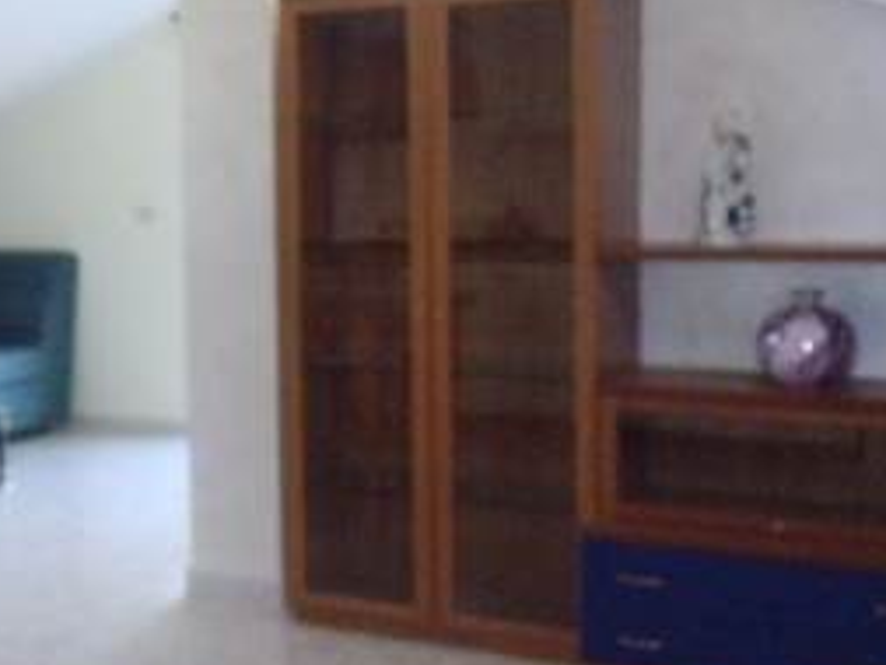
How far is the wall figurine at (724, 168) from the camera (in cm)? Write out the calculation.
Edge pixels: (728, 108), (727, 245)
Physical span ~ 35.2 cm
Span in the image = sqrt((728 - 727)**2 + (245 - 108)**2) = 137 px
Focal length ~ 1680 px
Distance from the camera = focal length * physical span / span in the image = 1680 * 35.2 / 137 = 431.6 cm
